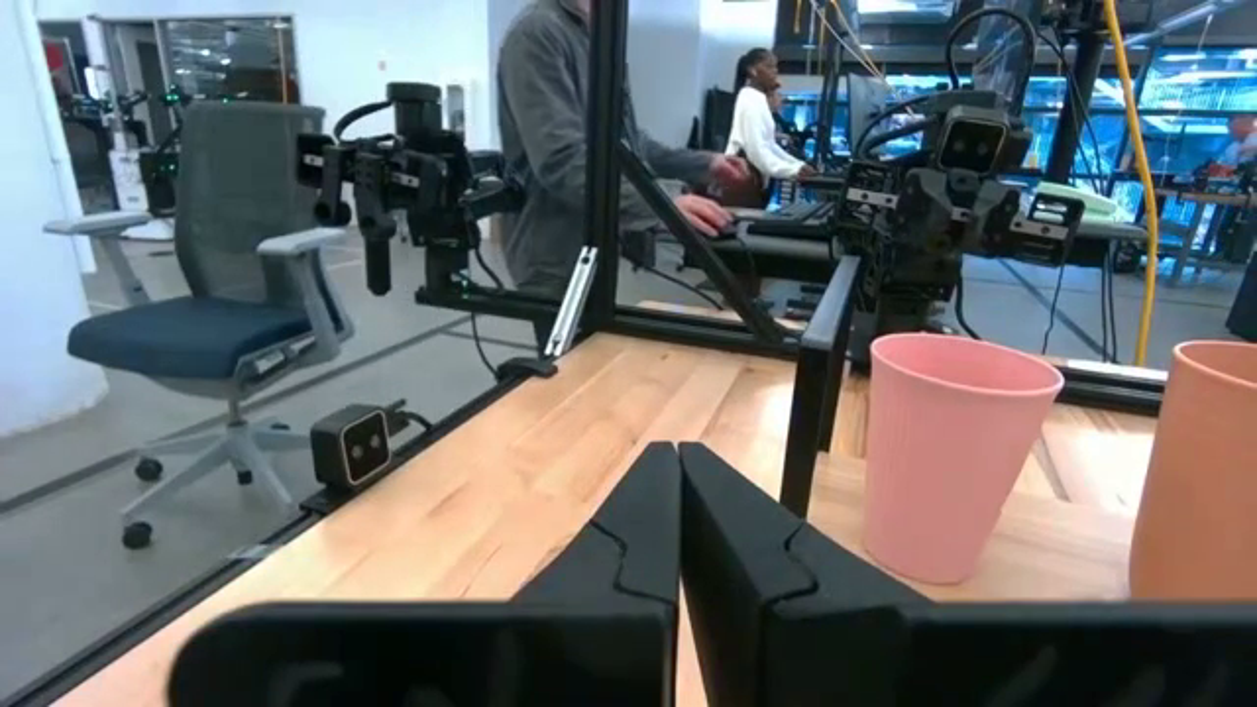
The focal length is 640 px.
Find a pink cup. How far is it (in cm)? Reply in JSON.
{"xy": [967, 391], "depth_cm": 26.7}
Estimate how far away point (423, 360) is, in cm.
305.3
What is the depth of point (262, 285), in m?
1.888
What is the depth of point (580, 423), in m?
0.565
